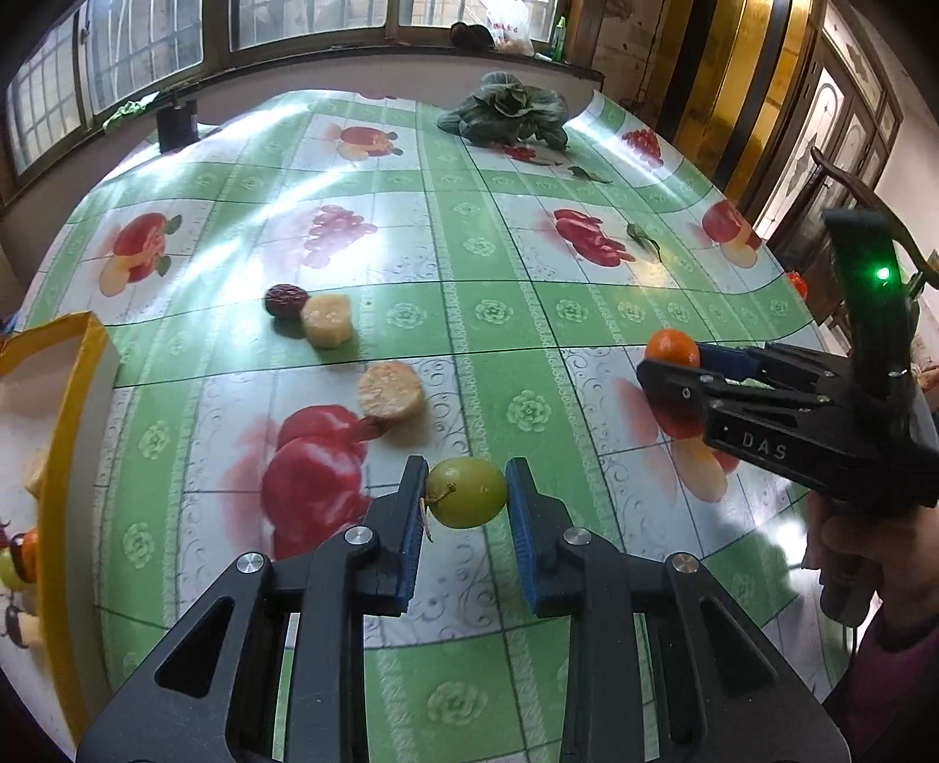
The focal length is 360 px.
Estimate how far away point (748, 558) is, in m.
0.14
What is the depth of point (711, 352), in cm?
17.9
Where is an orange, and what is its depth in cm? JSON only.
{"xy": [672, 348], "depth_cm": 18.0}
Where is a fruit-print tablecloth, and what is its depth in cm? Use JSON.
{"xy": [528, 329], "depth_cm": 20.8}
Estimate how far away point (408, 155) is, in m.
0.35
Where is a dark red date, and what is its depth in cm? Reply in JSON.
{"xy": [286, 301], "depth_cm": 18.1}
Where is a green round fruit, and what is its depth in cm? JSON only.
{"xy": [466, 493], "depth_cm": 10.6}
